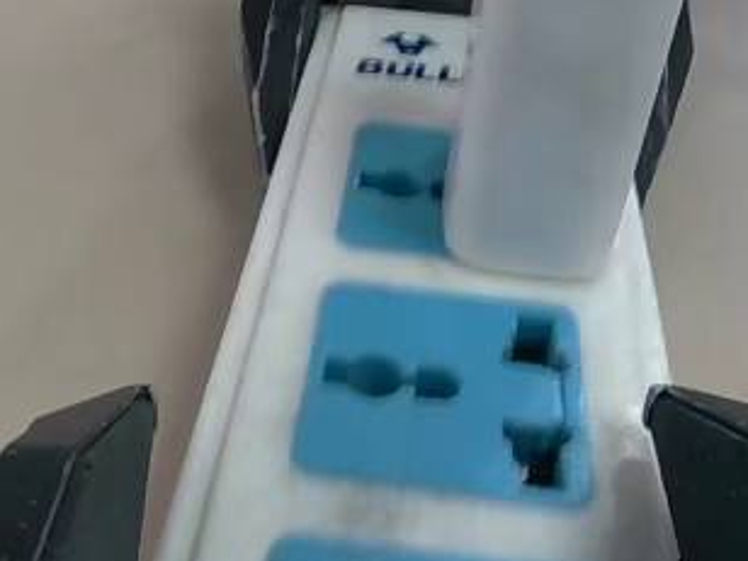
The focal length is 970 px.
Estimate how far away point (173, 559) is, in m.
0.102
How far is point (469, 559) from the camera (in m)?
0.100
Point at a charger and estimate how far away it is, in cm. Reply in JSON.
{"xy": [576, 76], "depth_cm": 11.4}
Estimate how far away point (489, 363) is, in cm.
12.1
